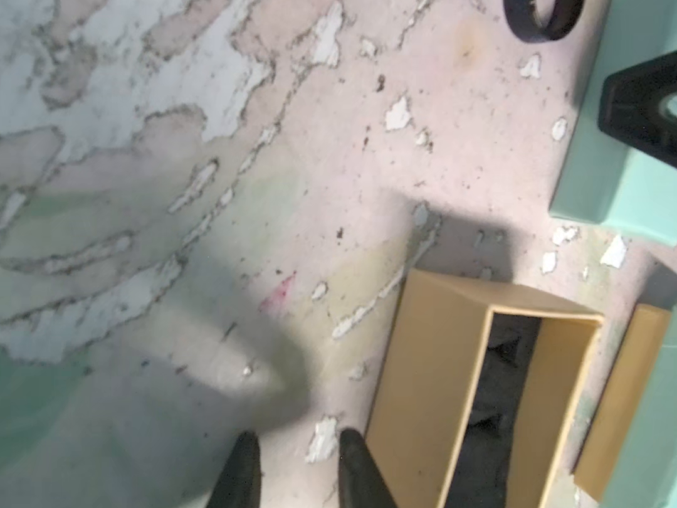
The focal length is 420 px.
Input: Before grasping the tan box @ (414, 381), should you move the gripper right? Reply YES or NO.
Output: YES.
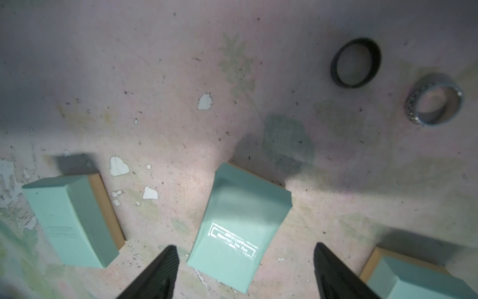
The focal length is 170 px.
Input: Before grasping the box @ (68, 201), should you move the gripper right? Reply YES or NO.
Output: NO.
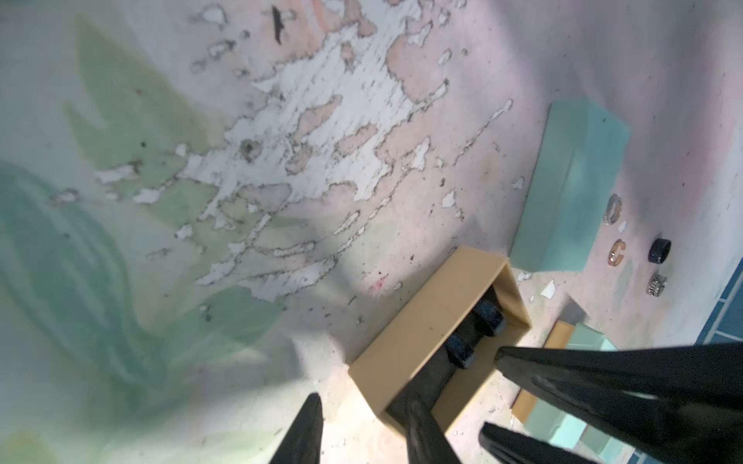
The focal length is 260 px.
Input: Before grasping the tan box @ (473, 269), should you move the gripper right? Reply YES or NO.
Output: YES.
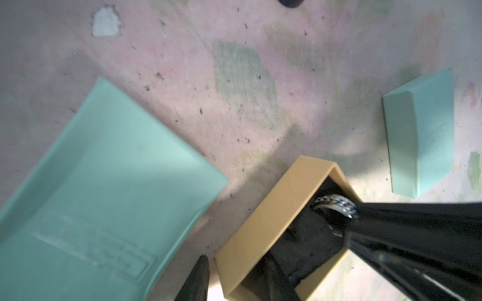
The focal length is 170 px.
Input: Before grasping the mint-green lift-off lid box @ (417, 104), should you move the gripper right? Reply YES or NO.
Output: YES.
